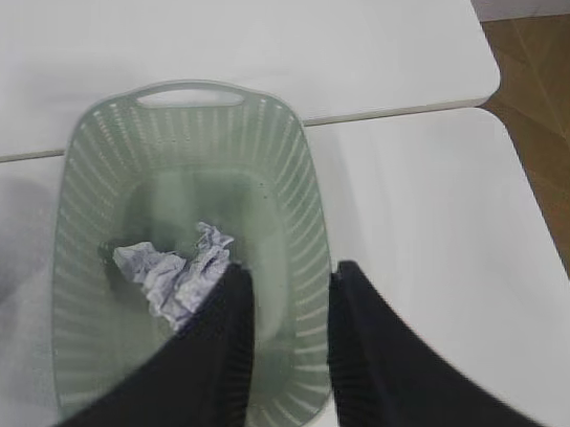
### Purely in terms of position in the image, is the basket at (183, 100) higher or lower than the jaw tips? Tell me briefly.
The basket at (183, 100) is higher in the image.

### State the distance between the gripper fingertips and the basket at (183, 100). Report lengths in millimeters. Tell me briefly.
Looks like 249 millimetres.

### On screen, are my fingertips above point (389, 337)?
Yes.

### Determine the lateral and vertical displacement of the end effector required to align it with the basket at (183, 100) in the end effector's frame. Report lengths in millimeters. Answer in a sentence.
Shift 67 millimetres to the left and 28 millimetres down.

